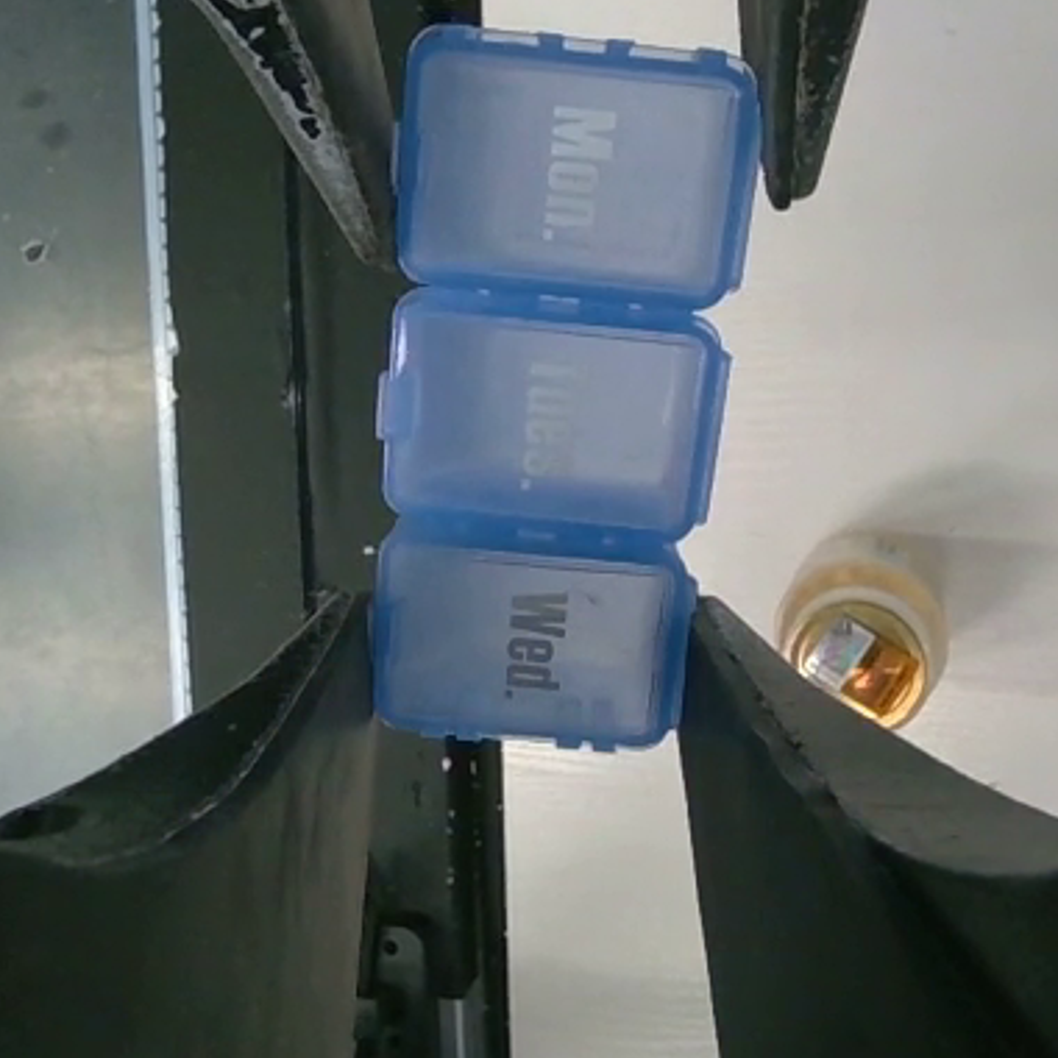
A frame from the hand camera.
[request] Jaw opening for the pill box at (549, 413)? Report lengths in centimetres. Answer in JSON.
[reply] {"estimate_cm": 2.6}
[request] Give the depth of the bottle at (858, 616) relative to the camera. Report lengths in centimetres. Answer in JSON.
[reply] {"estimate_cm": 29.4}
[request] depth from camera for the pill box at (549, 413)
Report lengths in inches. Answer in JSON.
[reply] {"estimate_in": 5.3}
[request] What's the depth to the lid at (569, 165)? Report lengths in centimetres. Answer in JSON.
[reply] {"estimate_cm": 12.8}
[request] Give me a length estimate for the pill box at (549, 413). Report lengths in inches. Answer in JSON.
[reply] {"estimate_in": 1.7}
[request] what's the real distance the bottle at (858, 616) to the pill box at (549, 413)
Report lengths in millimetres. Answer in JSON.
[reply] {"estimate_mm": 185}
